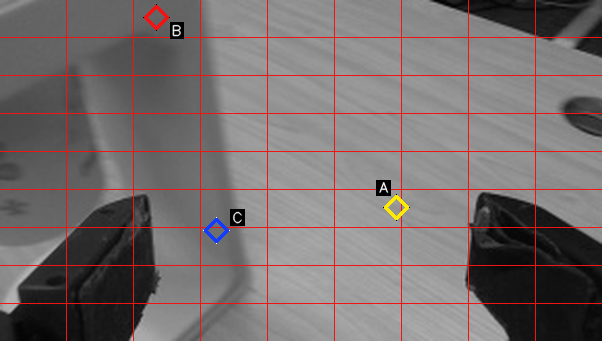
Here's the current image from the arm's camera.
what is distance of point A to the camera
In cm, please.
30 cm
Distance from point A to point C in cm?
13 cm
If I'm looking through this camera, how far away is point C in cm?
21 cm
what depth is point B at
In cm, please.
12 cm
